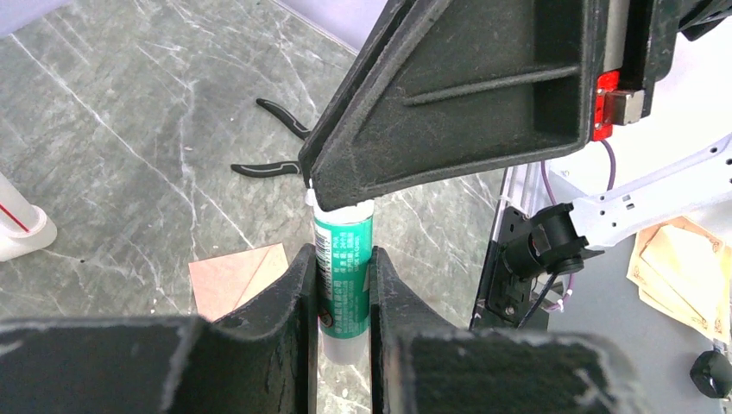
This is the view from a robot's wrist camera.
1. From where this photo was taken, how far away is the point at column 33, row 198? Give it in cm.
39.2 centimetres
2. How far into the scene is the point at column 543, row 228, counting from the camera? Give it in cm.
50.1 centimetres
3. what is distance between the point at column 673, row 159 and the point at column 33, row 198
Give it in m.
0.976 metres
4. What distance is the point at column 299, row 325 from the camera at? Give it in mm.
74 millimetres
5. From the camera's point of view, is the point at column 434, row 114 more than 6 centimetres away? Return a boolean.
true
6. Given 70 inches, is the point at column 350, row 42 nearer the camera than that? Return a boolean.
true
